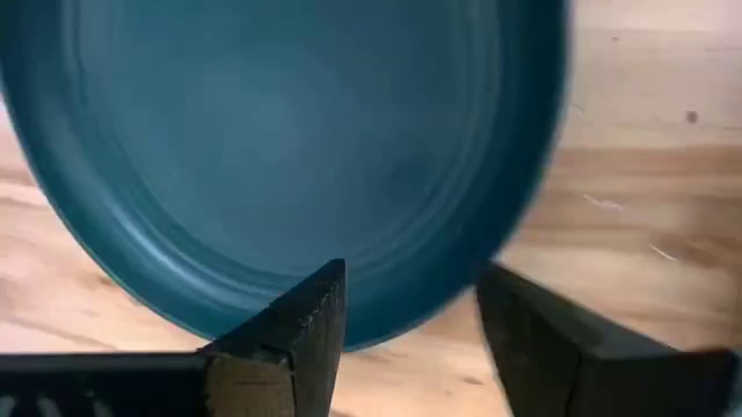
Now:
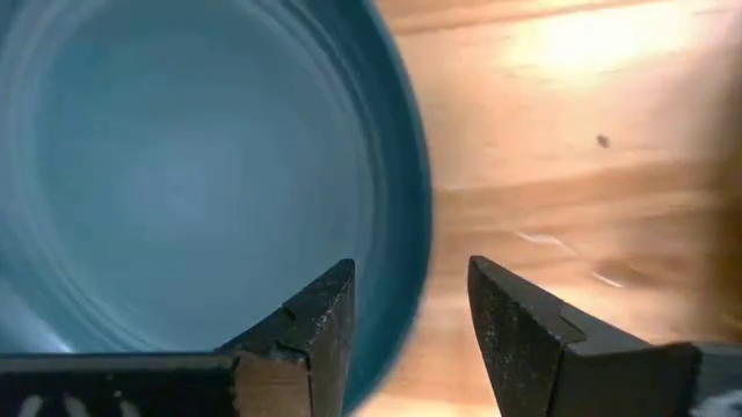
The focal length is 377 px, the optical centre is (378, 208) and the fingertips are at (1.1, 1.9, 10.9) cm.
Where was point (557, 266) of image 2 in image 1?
[615, 232]
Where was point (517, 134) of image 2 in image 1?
[607, 100]
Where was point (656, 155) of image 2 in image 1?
[741, 138]
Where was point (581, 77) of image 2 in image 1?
[687, 50]
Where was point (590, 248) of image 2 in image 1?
[652, 220]
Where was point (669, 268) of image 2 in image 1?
[728, 249]
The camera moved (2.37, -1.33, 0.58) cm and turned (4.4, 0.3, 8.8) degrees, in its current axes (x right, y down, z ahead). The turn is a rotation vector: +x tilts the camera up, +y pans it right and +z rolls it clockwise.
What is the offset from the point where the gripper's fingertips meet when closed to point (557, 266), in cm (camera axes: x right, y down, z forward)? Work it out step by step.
Same point in image 1: (615, 232)
Lens distortion: small
Without the rotation = (615, 232) rotated by (-4.4, -0.3, -8.8) degrees = (616, 224)
Parallax in x = 616 − 557 = 59 px
Pixels from centre = 616 − 378 = 238 px
Depth = (focal length × move right − pixels from centre × move ahead) ÷ parallax = (377 × 2.37 − 238 × 0.58) ÷ 59 = (893.49 − 138.04) ÷ 59 = 755.45 ÷ 59 = 12.8 cm
Right of the camera = (x − centre x) × depth ÷ focal length = (557 − 378) × 12.8 ÷ 377 = 6.1 cm
Down from the camera = (y − centre y) × depth ÷ focal length = (266 − 208) × 12.8 ÷ 377 = 2.0 cm
Offset = (right, down, depth) − fingertips = (6.1, 2.0, 12.8) − (1.1, 1.9, 10.9) = (5.0, 0.1, 1.9) cm
Between the fingers? no
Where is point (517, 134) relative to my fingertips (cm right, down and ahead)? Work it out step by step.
Same point in image 1: (607, 100)
Lens distortion: small
Without the rotation = (607, 100) rotated by (-4.4, -0.3, -8.8) degrees = (583, 98)
Parallax in x = 583 − 517 = 66 px
Pixels from centre = 583 − 378 = 205 px
Depth = (focal length × move right − pixels from centre × move ahead) ÷ parallax = (377 × 2.37 − 205 × 0.58) ÷ 66 = (893.49 − 118.9) ÷ 66 = 774.59 ÷ 66 = 11.7 cm
Right of the camera = (x − centre x) × depth ÷ focal length = (517 − 378) × 11.7 ÷ 377 = 4.3 cm
Down from the camera = (y − centre y) × depth ÷ focal length = (134 − 208) × 11.7 ÷ 377 = -2.3 cm
Offset = (right, down, depth) − fingertips = (4.3, -2.3, 11.7) − (1.1, 1.9, 10.9) = (3.2, -4.2, 0.8) cm
Between the fingers? no
